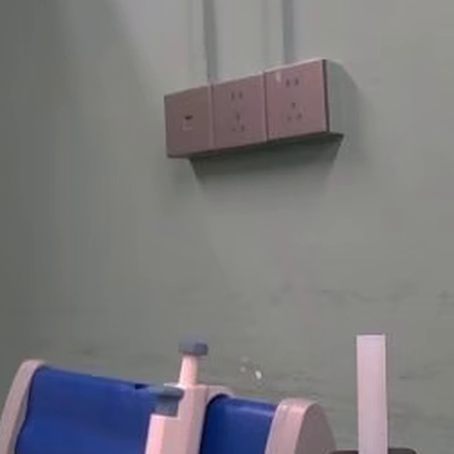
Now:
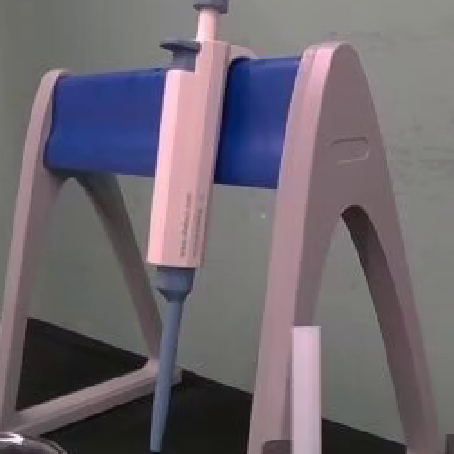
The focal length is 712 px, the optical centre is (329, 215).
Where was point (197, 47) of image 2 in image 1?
[180, 394]
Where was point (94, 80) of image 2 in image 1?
[72, 380]
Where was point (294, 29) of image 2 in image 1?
[250, 280]
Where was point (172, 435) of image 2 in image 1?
out of view
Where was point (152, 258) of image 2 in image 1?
out of view
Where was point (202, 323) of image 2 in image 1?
out of view
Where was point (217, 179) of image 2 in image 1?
out of view
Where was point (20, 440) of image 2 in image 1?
out of view
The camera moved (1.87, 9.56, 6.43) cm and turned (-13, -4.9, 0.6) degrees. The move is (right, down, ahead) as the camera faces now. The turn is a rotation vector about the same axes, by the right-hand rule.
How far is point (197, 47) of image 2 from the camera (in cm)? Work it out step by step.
Match in image 1: (180, 394)
Lens distortion: small
Corrected for the turn = (180, 394) rotated by (13, 4.9, -0.6) degrees = (247, 229)
Parallax in y = 229 - 47 = 182 px
Pixels from centre = 229 - 215 = 14 px
Depth = (focal length × move down - pixels from centre × move ahead) / parallax = (712 × 9.56 - 14 × 6.43) / 182 = (6806.72 - 90.02) / 182 = 6716.7 / 182 = 36.9 cm
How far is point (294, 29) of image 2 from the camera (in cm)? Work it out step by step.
Match in image 1: (250, 280)
Lens distortion: small
Corrected for the turn = (250, 280) rotated by (13, 4.9, -0.6) degrees = (311, 118)
Parallax in y = 118 - 29 = 89 px
Pixels from centre = 118 - 215 = -97 px
Depth = (focal length × move down - pixels from centre × move ahead) / parallax = (712 × 9.56 - (-97) × 6.43) / 89 = (6806.72 - (-623.71)) / 89 = 7430.43 / 89 = 83.5 cm
